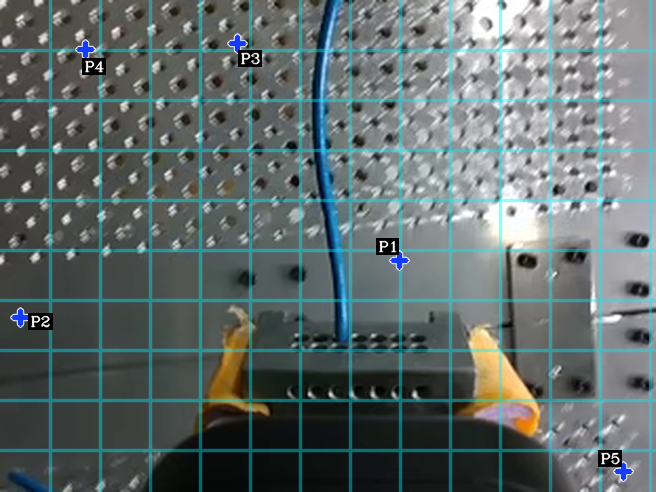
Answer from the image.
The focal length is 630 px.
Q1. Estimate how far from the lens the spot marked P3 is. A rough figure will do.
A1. roughly 0.37 m

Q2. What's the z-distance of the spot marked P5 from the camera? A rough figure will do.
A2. roughly 0.40 m

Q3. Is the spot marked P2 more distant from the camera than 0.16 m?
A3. yes

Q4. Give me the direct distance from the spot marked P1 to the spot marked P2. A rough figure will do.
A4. roughly 0.22 m

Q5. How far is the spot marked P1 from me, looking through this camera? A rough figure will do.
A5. roughly 0.38 m

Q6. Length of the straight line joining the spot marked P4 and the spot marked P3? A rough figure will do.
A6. roughly 0.08 m

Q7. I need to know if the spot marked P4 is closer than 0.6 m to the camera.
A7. yes

